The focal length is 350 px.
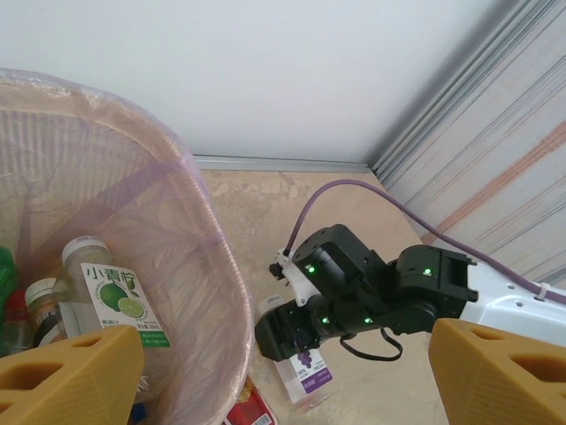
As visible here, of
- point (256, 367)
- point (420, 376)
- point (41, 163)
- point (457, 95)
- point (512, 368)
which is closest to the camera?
point (512, 368)

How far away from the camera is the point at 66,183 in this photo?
29.4 centimetres

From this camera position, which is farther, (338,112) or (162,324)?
(338,112)

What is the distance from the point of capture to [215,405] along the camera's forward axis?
16.5cm

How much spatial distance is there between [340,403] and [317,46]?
0.641 meters

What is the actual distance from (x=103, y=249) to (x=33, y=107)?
0.132 m

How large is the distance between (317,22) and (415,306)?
0.551 m

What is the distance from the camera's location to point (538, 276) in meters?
0.753

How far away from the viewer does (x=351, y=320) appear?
38.0 centimetres

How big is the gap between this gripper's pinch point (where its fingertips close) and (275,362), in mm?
416

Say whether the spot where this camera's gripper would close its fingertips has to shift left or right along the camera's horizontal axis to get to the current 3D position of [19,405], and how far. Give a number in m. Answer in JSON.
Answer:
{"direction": "left", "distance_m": 0.044}

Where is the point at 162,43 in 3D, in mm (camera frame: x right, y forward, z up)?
(-193, 563, 273)

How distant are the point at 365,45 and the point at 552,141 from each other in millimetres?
444

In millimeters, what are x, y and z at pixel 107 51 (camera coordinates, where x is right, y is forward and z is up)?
(-272, 541, 251)

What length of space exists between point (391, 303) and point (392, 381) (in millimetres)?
321

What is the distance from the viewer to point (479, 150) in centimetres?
83.7

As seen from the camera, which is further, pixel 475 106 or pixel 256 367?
pixel 475 106

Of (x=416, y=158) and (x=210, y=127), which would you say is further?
(x=416, y=158)

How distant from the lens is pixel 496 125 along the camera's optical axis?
80.4 centimetres

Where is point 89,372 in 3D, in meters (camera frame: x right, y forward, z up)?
(-0.039, 0.071, -0.034)

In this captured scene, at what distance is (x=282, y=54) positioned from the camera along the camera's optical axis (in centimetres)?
67.1

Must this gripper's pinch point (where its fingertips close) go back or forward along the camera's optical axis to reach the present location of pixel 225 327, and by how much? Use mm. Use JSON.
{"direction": "forward", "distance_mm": 111}

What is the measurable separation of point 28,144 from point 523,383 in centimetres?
31.9

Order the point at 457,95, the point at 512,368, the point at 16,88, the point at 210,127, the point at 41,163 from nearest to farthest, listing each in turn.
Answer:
the point at 512,368 → the point at 16,88 → the point at 41,163 → the point at 210,127 → the point at 457,95

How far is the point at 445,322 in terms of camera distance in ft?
0.282

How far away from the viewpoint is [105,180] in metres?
0.291

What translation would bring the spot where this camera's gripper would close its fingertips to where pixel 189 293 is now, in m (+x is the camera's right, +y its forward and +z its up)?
(-0.064, 0.149, -0.024)
